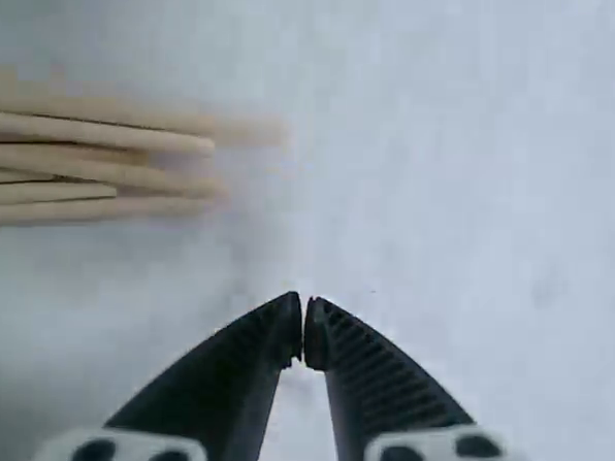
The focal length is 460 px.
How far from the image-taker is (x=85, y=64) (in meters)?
0.13

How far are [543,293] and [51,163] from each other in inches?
6.57

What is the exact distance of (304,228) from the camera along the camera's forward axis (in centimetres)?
15.1

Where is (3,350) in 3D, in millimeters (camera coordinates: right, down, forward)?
(-90, 35, 141)

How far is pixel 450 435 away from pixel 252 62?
0.366ft

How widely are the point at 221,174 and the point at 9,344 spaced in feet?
0.26

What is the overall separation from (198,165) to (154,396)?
7.3cm

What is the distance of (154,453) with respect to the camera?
7.4cm

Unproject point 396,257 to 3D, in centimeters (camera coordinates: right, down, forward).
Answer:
(3.1, 0.9, 15.8)

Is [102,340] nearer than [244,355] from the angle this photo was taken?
No

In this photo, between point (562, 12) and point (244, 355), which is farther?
point (562, 12)

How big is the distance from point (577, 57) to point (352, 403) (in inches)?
5.42

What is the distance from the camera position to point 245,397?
8.9 cm

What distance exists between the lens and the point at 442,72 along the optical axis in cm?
14.9

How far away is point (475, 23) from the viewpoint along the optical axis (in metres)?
0.14

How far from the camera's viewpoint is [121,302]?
0.479 feet

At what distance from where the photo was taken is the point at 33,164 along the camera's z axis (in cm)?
12.7

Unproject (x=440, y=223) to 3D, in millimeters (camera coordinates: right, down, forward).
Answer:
(46, -2, 159)

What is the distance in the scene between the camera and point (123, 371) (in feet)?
0.49

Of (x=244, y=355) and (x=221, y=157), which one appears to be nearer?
(x=244, y=355)

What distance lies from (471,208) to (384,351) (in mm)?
77
